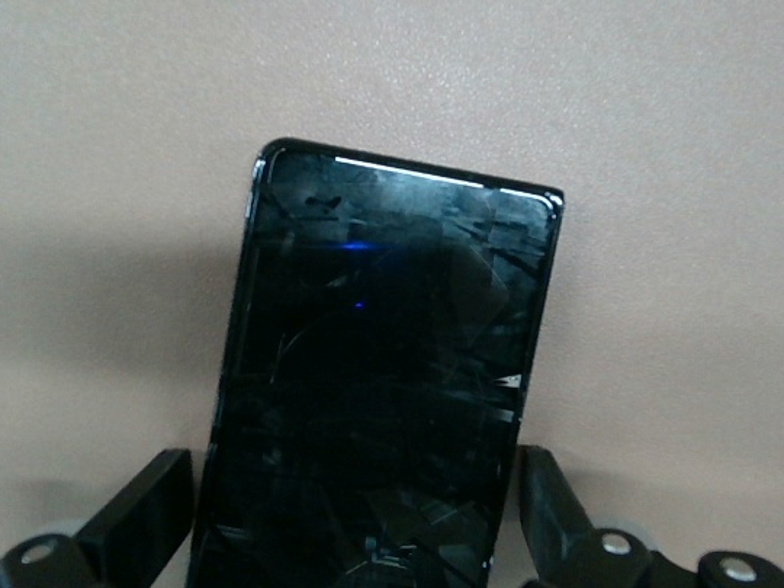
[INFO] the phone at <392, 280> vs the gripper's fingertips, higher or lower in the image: higher
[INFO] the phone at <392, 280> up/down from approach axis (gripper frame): up 5.8 cm
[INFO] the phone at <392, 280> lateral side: right
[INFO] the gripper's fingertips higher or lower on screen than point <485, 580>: higher
